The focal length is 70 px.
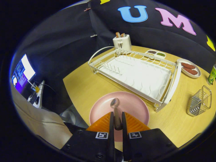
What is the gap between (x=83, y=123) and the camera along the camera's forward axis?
861 millimetres

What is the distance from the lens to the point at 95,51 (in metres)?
0.936

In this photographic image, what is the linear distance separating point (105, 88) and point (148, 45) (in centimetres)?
63.9

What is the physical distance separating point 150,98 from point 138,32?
0.714 m

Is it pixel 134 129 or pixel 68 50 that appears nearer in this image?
pixel 134 129

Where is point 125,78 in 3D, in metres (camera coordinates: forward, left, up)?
(0.334, -0.079, 0.011)

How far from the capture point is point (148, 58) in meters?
0.414

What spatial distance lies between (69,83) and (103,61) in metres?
0.309

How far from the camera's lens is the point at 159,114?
173mm

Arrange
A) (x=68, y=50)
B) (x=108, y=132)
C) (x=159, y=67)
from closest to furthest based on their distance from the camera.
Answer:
(x=108, y=132) → (x=159, y=67) → (x=68, y=50)

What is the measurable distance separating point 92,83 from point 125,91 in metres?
0.190

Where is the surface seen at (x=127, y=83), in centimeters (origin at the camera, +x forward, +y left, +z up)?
(31.1, -8.3, -1.1)

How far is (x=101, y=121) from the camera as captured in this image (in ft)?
0.342

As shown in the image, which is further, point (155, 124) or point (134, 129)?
point (155, 124)

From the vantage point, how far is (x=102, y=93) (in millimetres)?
319

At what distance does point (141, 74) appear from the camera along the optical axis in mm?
322

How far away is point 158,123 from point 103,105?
0.203m

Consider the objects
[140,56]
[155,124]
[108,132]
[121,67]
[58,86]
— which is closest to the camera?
[108,132]

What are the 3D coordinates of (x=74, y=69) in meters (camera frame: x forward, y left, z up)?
(0.897, 0.448, 0.173)

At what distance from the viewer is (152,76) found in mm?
296

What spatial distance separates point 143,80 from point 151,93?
0.250ft

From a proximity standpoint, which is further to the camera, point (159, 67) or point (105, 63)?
point (105, 63)

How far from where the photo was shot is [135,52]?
1.203ft
